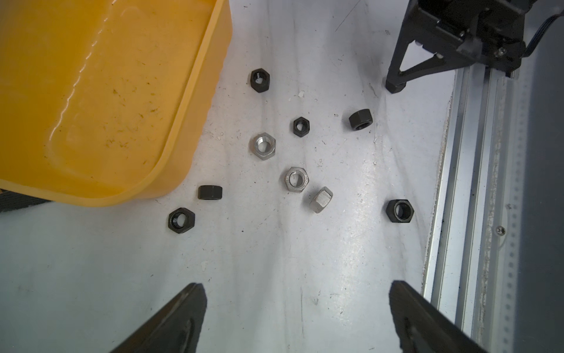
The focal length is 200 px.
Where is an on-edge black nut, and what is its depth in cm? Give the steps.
Position in the image: (360, 119)
Edge pixels: (350, 123), (371, 116)
Size in pixels = √((371 - 350)² + (123 - 116)²) = 22 px
Real size ≈ 2.3 cm
Distance from the camera = focal length × real size / size in pixels = 200 × 2.3 / 22 = 20.9 cm
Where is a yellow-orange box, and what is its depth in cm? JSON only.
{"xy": [106, 91], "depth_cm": 20.5}
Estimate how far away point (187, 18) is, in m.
0.227
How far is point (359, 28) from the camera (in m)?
0.255
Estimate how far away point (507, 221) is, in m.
0.237
